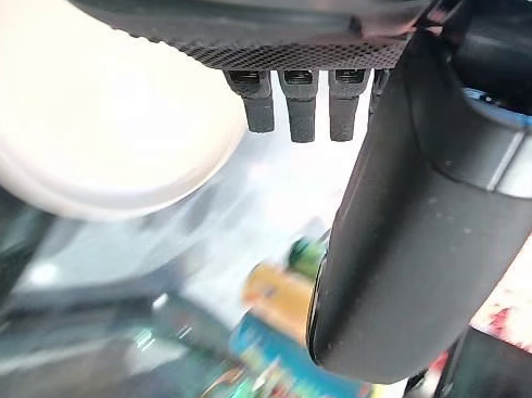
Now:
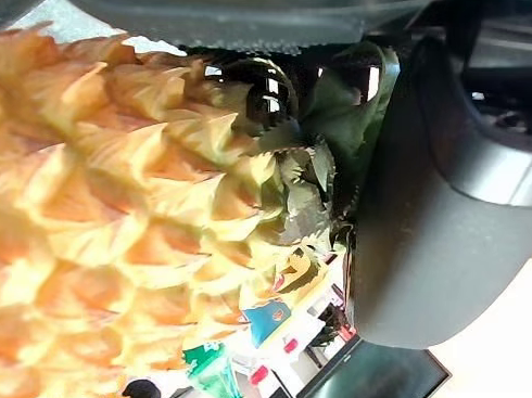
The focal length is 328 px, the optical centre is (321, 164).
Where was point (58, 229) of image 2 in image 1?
out of view
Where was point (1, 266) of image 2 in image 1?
out of view
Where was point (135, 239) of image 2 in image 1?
out of view
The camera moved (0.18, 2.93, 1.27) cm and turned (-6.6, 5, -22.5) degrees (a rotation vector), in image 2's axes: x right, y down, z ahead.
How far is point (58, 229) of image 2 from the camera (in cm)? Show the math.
Same point in image 1: out of view, so can't triangulate
Estimated depth ≈ 7.1 cm
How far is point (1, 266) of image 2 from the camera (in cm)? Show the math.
Same point in image 1: out of view, so can't triangulate
Estimated depth ≈ 6.7 cm
